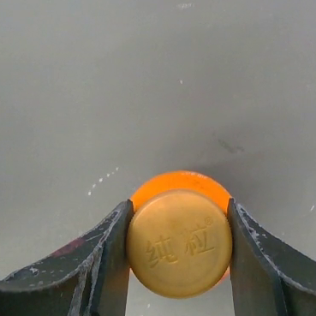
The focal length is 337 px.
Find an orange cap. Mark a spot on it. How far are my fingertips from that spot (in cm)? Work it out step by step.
Where the fingertips would meet: pixel (182, 209), depth ≈ 14.9 cm
Orange cap: pixel (180, 244), depth ≈ 12.0 cm
Forward = object depth - fingertip depth = 12.0 - 14.9 = -2.9 cm
Right of the fingertips ≈ 0.0 cm
Down from the fingertips ≈ 0.9 cm
Straight-line distance = √(forward² + right² + down²) = √((-2.9)² + 0.0² + 0.9²) = 3.0 cm
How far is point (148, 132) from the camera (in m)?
0.24
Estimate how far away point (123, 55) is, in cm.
24.3
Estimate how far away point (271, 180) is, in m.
0.24
